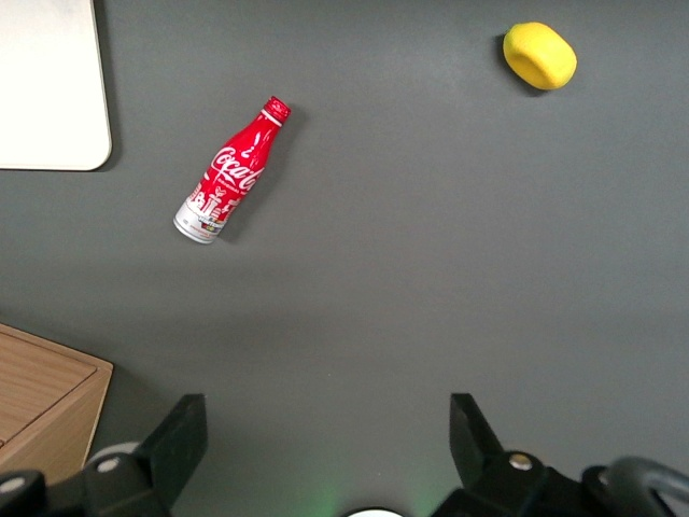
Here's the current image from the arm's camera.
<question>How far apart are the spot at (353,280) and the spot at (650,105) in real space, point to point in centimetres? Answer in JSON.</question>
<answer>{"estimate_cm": 40.9}</answer>
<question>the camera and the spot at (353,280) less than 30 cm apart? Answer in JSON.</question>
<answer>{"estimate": false}</answer>
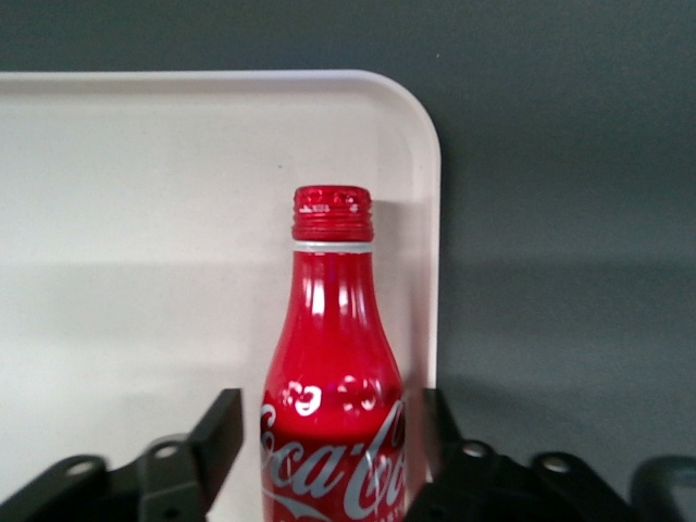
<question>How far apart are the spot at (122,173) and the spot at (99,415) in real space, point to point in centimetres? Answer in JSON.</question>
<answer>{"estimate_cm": 10.6}</answer>
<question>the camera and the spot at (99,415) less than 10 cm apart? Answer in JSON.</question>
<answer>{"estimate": false}</answer>
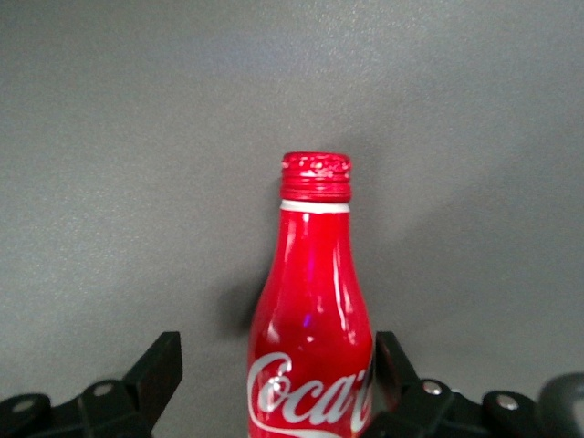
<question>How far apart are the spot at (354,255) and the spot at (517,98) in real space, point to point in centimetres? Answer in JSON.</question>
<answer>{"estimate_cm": 10.5}</answer>
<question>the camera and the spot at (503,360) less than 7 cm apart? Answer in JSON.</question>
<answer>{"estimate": false}</answer>
